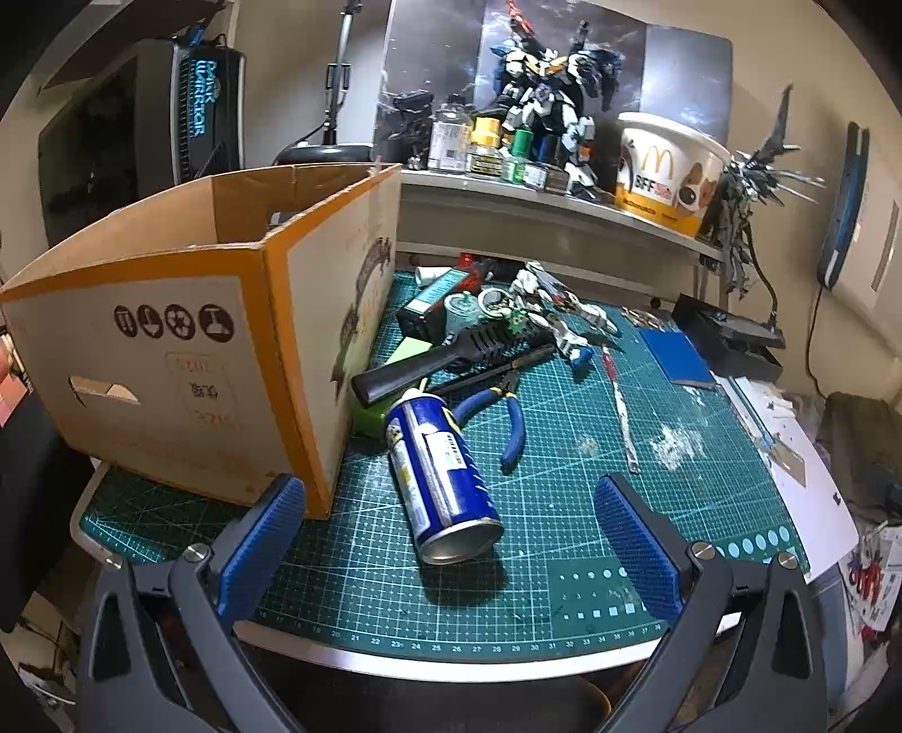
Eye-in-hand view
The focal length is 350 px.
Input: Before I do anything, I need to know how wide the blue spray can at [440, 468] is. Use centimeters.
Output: Close to 4.1 cm.
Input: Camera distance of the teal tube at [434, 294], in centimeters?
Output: The teal tube at [434, 294] sits about 32.1 cm away.
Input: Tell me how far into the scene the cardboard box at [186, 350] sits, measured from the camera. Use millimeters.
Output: 102 mm or so.
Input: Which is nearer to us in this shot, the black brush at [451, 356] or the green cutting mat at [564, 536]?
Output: Pretty sure it's the green cutting mat.
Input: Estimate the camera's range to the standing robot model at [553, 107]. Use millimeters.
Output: 345 mm from the camera.
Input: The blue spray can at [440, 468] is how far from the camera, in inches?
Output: The camera is 6.7 in from the blue spray can at [440, 468].
